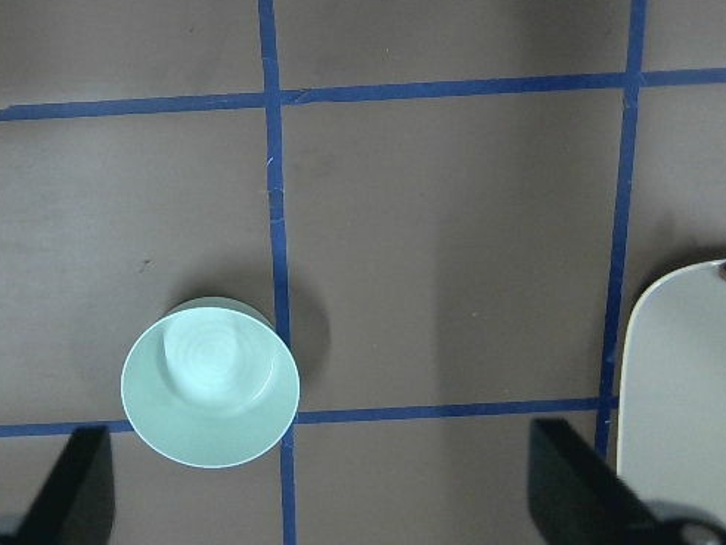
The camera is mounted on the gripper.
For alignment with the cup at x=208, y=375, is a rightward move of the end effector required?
no
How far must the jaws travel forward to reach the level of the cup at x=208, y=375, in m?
0.332 m
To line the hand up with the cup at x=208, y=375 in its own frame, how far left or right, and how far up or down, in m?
left by 0.055 m and down by 0.115 m
